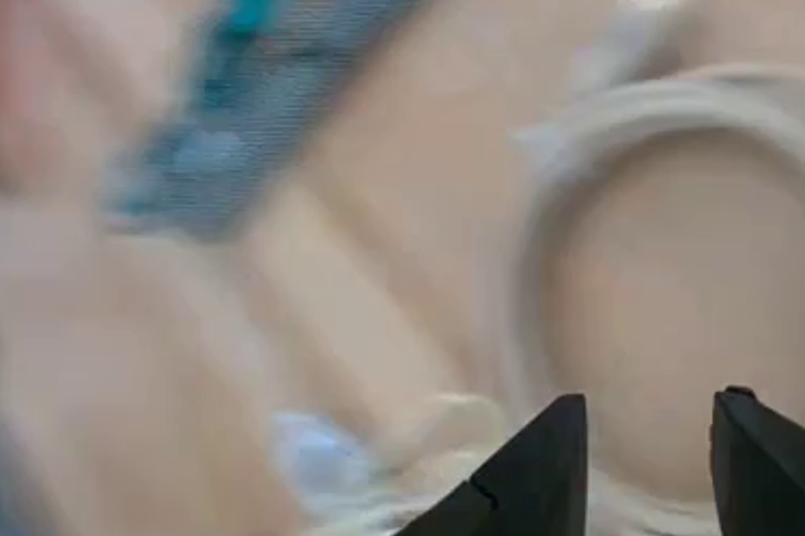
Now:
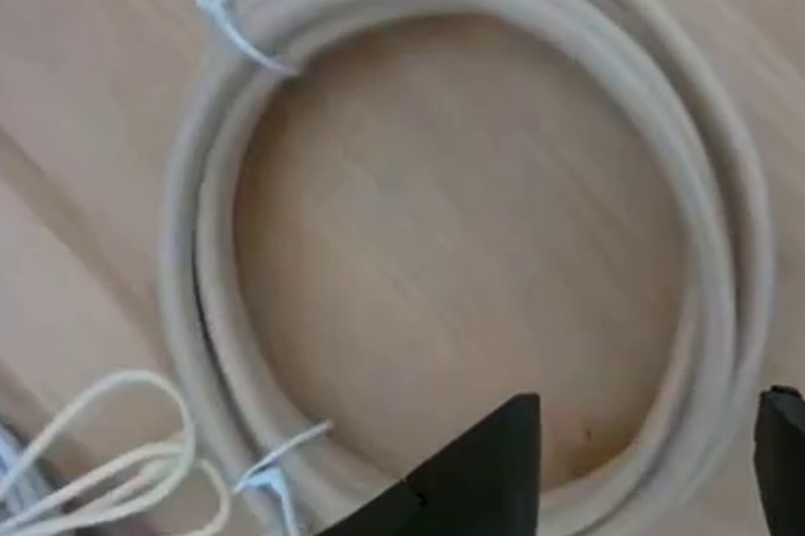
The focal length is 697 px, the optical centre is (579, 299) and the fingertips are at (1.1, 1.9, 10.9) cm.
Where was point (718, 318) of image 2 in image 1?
out of view
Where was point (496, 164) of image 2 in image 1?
[730, 238]
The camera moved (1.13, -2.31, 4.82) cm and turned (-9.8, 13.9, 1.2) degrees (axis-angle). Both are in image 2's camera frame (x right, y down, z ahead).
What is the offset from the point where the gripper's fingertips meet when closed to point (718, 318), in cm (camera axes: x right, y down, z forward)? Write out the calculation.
In image 1: out of view, so can't triangulate
Depth by eye ≈ 13.2 cm
Right of the camera = (x - centre x) · depth / focal length = (718 - 579) · 13.2 / 697 = 2.6 cm
Down from the camera = (y - centre y) · depth / focal length = (318 - 299) · 13.2 / 697 = 0.4 cm
Offset = (right, down, depth) - fingertips = (2.6, 0.4, 13.2) - (1.1, 1.9, 10.9) = (1.5, -1.5, 2.3) cm
Between the fingers? no
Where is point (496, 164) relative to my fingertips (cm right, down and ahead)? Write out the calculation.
In image 1: (730, 238)
Lens distortion: small
Without the rotation = (730, 238) rotated by (9.8, -13.9, -1.2) degrees = (558, 116)
Parallax in x = 558 - 496 = 62 px
Pixels from centre = 558 - 579 = -21 px
Depth = (focal length · move right - pixels from centre · move ahead) / parallax = (697 · 1.13 - (-21) · 4.82) / 62 = (787.61 - (-101.22)) / 62 = 888.83 / 62 = 14.3 cm
Right of the camera = (x - centre x) · depth / focal length = (496 - 579) · 14.3 / 697 = -1.7 cm
Down from the camera = (y - centre y) · depth / focal length = (164 - 299) · 14.3 / 697 = -2.8 cm
Offset = (right, down, depth) - fingertips = (-1.7, -2.8, 14.3) - (1.1, 1.9, 10.9) = (-2.8, -4.7, 3.4) cm
Between the fingers? no
